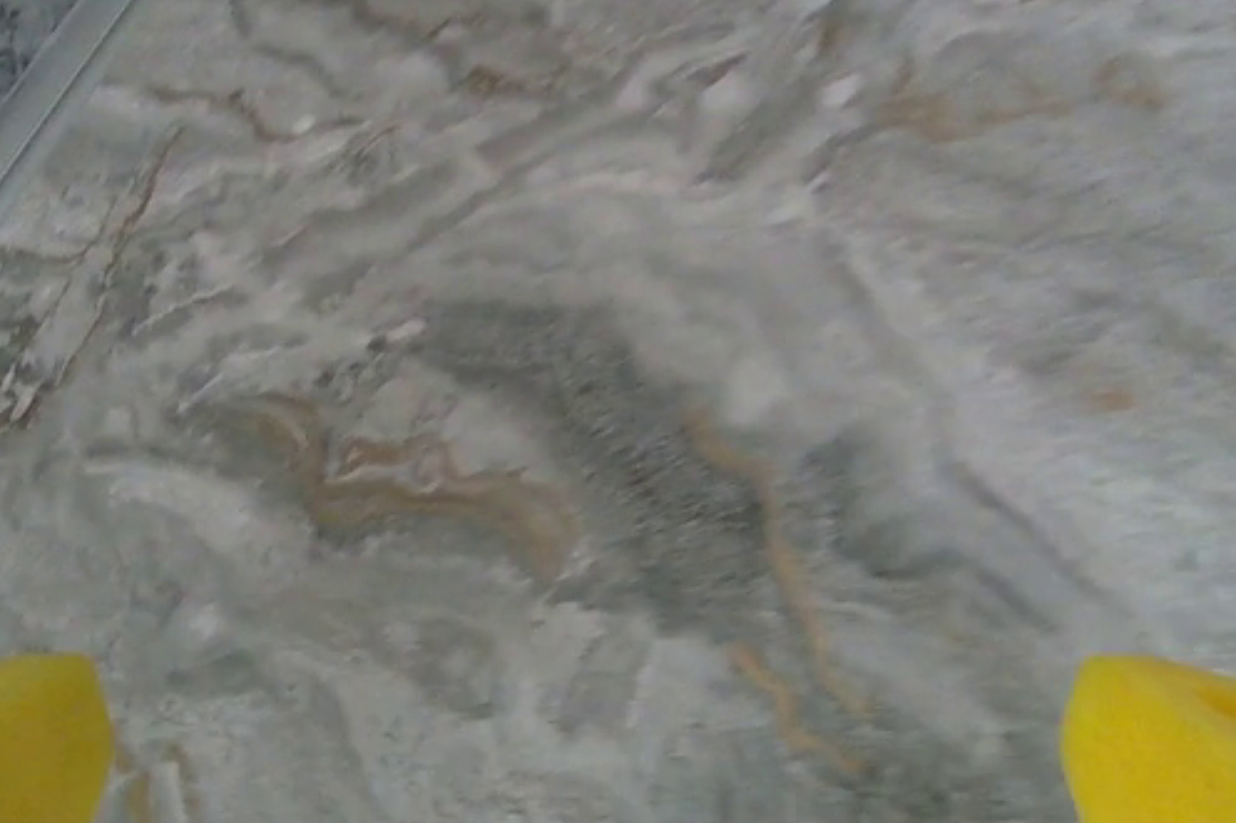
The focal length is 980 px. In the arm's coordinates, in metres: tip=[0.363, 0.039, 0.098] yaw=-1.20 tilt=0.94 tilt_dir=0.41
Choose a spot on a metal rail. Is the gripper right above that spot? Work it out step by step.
Metal rail: pixel (38, 120)
Spot straight below the gripper: (601, 768)
Error right in the image ~ -0.135 m
Error up in the image ~ 0.146 m
Image right, in the arm's axes = (cos(yaw), sin(yaw)) = (cos(-1.20), sin(-1.20)) = (0.362, -0.932)
Image up, in the arm's axes = (-sin(yaw), cos(yaw)) = (0.932, 0.362)
Move = error right * image right + error up * image up = -0.135 * (0.362, -0.932) + 0.146 * (0.932, 0.362) = (0.087, 0.179) m
New position = tip + move = (0.363, 0.039) + (0.087, 0.179) = (0.450, 0.218) m
Distance to move = sqrt(0.087**2 + 0.179**2) = 0.199 m
Lined up (within 0.02 m)? 0.199 >= 0.02, so no
